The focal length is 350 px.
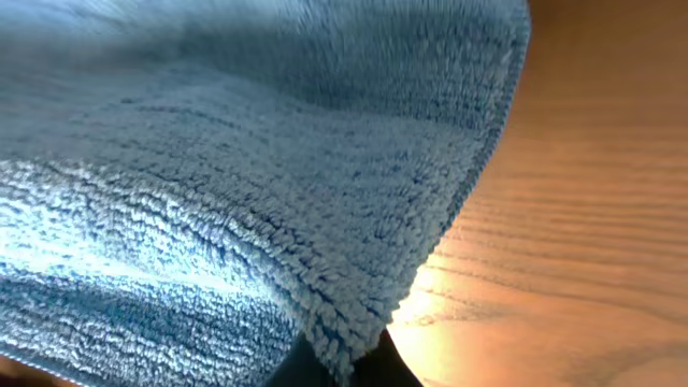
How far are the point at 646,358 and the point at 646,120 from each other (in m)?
0.111

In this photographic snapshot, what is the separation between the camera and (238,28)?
0.476ft

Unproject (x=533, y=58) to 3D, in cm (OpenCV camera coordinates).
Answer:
(7.0, -4.9, 12.6)

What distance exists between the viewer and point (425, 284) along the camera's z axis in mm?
176

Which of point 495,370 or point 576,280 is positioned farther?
point 495,370

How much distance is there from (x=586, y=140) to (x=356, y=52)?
3.70 inches

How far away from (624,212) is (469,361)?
0.106m

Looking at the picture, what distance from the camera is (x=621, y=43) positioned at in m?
0.117

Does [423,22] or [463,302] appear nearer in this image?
[423,22]

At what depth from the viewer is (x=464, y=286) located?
0.170m

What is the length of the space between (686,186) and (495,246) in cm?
7.0

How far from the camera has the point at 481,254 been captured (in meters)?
0.161

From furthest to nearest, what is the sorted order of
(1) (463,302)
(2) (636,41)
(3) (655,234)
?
(1) (463,302) > (3) (655,234) > (2) (636,41)

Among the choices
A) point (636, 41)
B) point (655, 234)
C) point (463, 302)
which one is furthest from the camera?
point (463, 302)

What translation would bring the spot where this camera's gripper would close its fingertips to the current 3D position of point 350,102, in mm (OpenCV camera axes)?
(4, -71, 48)

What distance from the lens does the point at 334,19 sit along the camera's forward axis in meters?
0.133

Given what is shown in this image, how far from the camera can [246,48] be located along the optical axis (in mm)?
147

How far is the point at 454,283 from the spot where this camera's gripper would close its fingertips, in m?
0.095

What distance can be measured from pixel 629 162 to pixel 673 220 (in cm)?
3.0

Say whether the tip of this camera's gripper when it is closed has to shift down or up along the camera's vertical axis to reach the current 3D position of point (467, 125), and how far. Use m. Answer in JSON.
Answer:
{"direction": "up", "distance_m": 0.061}

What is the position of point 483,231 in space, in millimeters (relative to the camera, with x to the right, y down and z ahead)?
(64, 18, 157)

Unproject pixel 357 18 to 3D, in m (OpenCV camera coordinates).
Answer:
(0.006, -0.066, 0.132)

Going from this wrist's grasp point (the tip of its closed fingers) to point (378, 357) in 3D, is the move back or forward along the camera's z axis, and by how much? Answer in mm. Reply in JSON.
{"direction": "back", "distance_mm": 34}

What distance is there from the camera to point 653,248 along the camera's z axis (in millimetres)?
139

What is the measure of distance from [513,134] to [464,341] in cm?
11.1

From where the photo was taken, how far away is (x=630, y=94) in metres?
0.122

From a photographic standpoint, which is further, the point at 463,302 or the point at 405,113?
the point at 463,302
